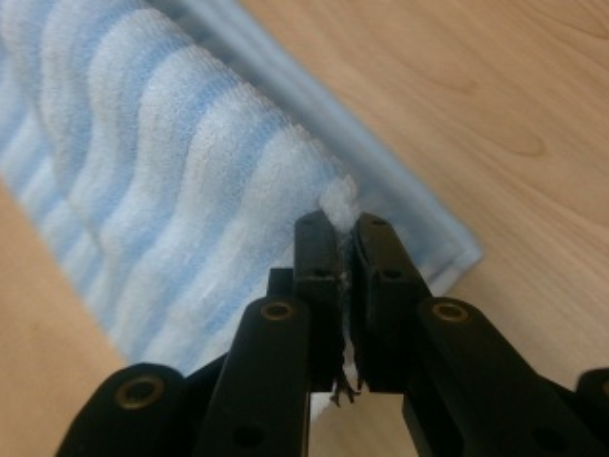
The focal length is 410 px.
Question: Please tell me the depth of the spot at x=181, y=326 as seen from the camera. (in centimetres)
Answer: Depth: 16.8 centimetres.

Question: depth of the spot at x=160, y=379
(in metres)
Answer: About 0.060 metres from the camera.

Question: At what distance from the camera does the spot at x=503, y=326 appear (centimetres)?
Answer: Close to 17.0 centimetres.

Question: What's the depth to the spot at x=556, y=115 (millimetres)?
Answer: 184 millimetres.

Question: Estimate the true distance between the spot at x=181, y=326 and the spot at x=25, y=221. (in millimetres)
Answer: They're about 100 millimetres apart.

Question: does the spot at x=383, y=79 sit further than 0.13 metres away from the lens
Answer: yes

